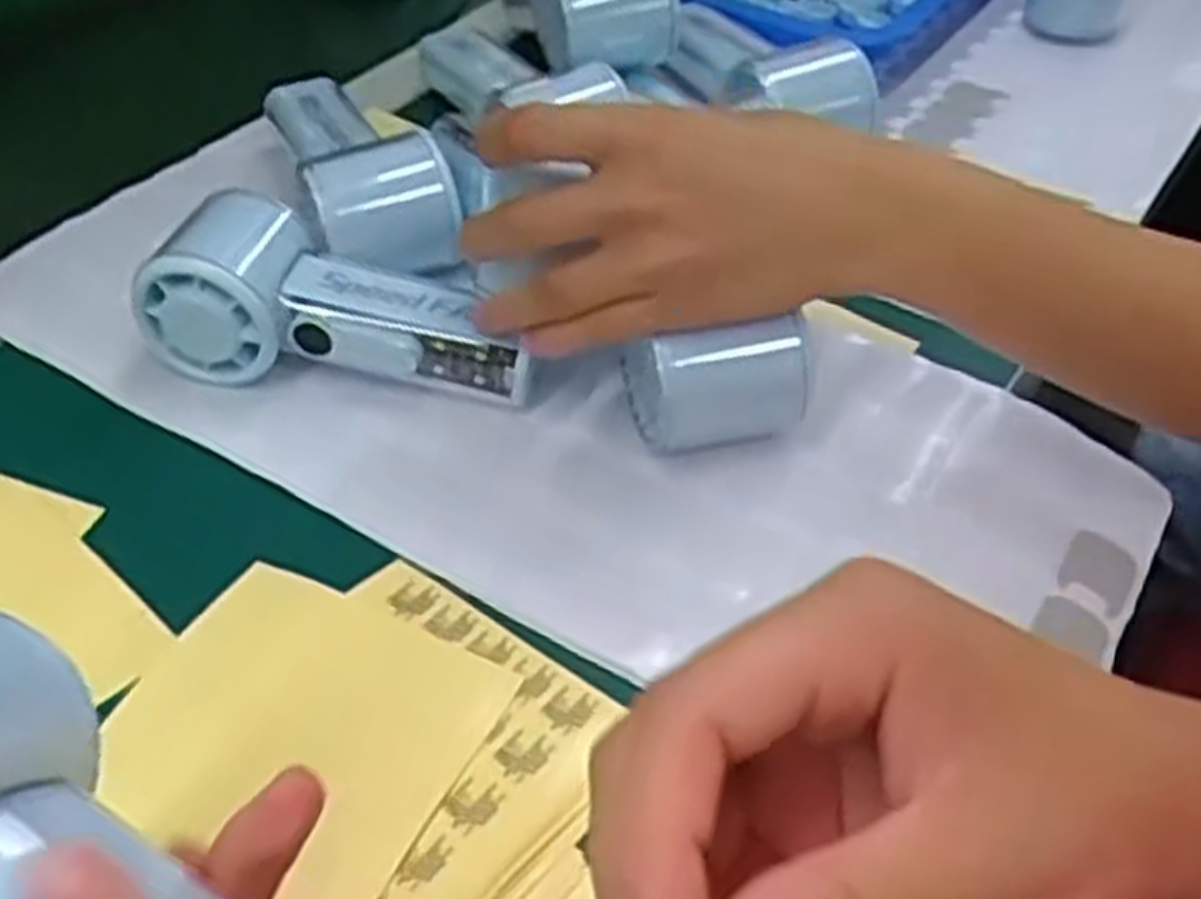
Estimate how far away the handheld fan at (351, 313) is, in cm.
46.7
